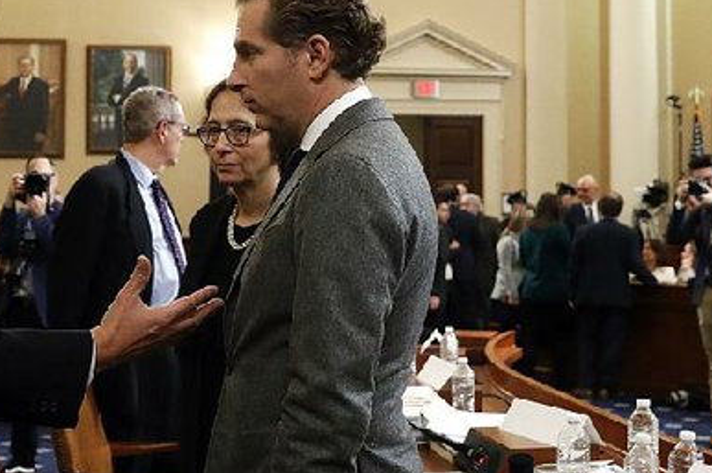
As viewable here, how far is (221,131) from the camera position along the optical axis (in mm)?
3038

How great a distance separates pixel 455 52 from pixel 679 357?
5382 mm

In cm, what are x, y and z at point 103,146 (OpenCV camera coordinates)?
(-263, -94, 1242)

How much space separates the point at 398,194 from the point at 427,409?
67.9 inches

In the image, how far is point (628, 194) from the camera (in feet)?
40.9

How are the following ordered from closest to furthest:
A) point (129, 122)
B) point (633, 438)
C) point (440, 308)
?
point (633, 438) → point (129, 122) → point (440, 308)

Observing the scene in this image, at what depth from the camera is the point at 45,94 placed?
12.3 metres

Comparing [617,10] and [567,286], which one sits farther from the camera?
[617,10]

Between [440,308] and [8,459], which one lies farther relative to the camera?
[440,308]

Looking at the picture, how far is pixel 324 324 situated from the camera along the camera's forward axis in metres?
1.50

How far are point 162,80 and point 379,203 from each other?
11154 mm

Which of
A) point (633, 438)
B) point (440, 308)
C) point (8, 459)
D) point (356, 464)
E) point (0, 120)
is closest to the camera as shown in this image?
point (356, 464)

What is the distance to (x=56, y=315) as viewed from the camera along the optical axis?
3.84m

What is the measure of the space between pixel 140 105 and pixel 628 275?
16.8 feet

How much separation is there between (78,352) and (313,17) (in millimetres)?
586

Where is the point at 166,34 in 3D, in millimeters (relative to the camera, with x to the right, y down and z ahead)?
(-1979, -2111, 12463)

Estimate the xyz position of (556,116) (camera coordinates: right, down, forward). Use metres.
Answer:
(2.17, -1.30, 13.04)

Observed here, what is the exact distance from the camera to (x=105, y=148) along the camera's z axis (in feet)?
40.7

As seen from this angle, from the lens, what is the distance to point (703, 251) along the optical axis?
6830 millimetres

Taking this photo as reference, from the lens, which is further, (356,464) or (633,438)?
(633,438)

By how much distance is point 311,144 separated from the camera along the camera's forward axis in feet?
5.49

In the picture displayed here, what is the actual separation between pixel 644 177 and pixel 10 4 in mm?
6805

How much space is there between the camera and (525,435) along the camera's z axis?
275 cm
